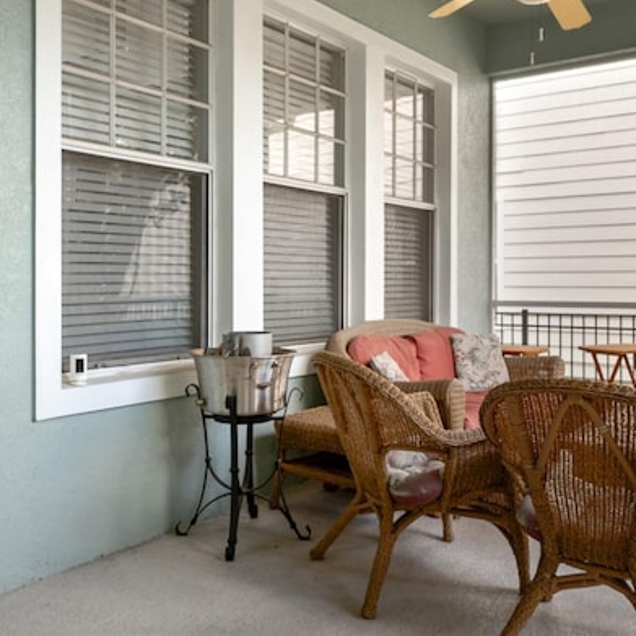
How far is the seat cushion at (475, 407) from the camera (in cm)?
369.5
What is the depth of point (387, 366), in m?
3.652
